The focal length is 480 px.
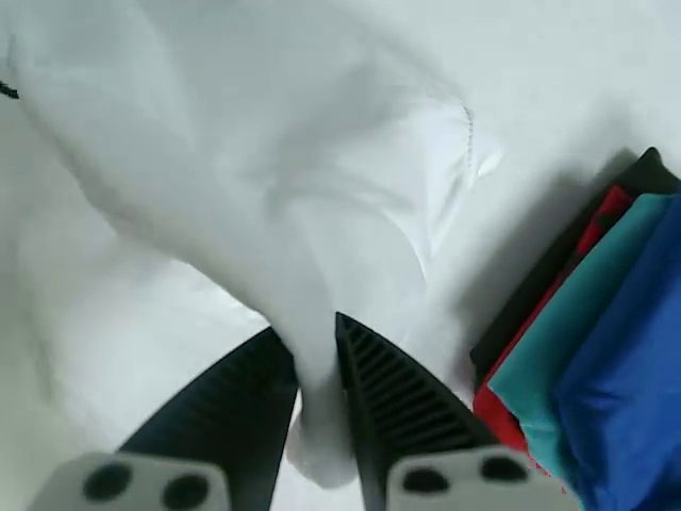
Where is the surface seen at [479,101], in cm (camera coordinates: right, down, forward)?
(6.3, -7.6, 23.6)

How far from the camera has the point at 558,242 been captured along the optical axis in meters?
0.250

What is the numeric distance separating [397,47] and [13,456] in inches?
10.67

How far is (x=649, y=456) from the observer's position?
195 mm

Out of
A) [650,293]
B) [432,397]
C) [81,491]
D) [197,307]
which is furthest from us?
[197,307]

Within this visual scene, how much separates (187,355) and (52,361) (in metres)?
0.062

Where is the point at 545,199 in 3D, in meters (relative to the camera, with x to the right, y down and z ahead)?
(0.101, -0.029, 0.248)

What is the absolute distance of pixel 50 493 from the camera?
0.224 feet

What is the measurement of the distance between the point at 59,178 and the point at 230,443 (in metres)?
0.184

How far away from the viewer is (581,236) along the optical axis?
0.241 metres

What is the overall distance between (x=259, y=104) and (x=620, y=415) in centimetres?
19.4

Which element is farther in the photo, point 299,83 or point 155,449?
point 299,83

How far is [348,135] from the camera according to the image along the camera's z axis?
21.5cm

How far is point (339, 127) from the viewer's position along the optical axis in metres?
0.215

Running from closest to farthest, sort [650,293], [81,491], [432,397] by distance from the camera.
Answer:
[81,491]
[432,397]
[650,293]

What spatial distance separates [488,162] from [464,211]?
0.027 meters

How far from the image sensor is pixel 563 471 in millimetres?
206

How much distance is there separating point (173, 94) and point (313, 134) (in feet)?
0.196

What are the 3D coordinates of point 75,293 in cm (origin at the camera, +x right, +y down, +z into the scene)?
(-12.9, 1.7, 22.6)

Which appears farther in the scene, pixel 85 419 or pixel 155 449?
pixel 85 419

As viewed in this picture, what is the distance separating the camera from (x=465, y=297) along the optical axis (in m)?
0.250

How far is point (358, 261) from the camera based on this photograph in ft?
0.711
